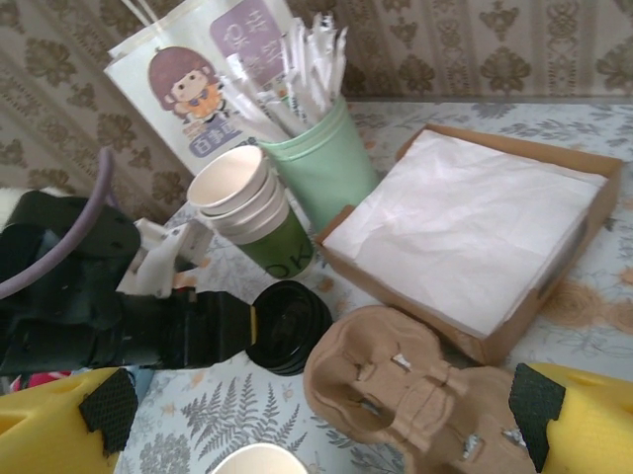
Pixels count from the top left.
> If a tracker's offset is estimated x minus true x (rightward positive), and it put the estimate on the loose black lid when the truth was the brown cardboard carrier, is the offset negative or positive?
negative
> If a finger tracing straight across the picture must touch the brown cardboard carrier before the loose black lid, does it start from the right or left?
right
